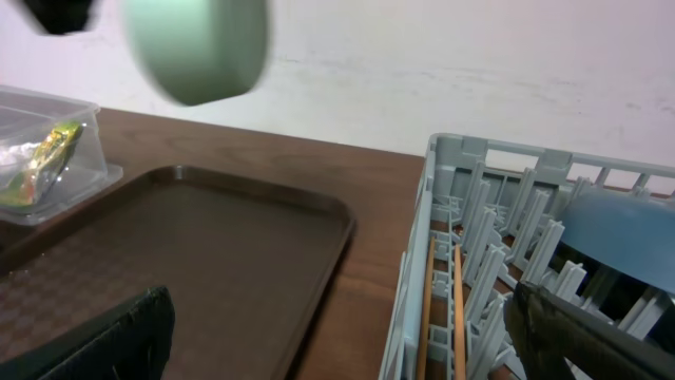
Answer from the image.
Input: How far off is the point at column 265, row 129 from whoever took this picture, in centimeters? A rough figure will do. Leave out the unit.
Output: 66
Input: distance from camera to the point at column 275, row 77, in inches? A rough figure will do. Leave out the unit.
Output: 24
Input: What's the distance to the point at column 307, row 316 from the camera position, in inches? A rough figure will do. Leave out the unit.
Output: 11
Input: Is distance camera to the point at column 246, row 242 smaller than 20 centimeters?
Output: no
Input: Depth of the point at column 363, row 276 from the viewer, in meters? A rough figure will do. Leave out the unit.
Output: 0.34
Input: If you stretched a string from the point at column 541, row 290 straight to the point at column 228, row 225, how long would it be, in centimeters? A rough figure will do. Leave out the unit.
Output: 36
